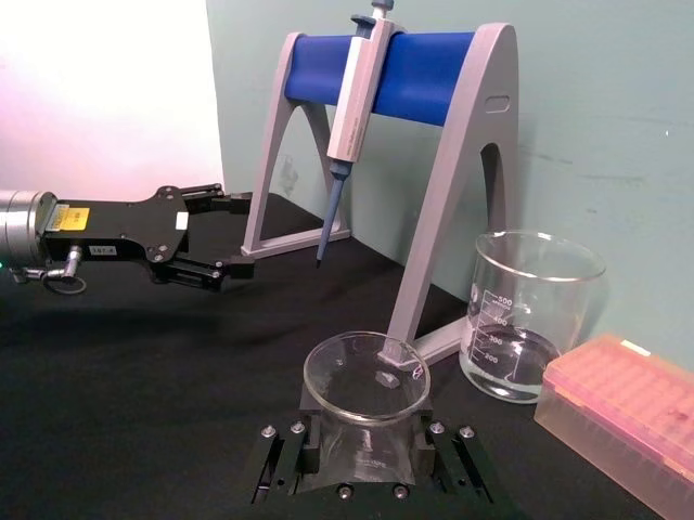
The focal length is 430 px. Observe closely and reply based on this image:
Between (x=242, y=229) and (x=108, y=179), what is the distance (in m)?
0.50

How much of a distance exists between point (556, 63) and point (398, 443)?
340mm

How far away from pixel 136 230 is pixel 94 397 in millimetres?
136

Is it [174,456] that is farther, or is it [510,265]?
[510,265]

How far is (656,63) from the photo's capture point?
0.954ft

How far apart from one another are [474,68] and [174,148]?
2.837 feet

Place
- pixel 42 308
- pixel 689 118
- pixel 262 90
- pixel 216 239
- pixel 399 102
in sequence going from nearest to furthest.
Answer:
pixel 689 118 → pixel 399 102 → pixel 42 308 → pixel 216 239 → pixel 262 90

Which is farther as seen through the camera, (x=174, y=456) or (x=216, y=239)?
(x=216, y=239)

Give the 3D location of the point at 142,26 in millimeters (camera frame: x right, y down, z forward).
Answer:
(-415, -481, 870)

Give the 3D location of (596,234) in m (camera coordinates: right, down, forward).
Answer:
(0.209, -0.021, 0.350)

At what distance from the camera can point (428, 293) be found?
19.76 inches

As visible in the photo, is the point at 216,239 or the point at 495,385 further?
the point at 216,239

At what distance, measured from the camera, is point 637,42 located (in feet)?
0.98

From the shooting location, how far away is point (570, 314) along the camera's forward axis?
1.010ft

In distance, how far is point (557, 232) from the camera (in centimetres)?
37.8

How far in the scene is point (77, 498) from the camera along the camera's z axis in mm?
256

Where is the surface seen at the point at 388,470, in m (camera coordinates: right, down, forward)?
(0.015, 0.070, 0.141)

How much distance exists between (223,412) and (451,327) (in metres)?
0.22

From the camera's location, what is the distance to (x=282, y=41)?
69.7cm

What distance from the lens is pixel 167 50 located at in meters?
0.91

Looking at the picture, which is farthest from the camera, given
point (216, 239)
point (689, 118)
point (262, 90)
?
point (262, 90)

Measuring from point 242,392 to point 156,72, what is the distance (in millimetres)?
834

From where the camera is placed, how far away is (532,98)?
0.37 meters
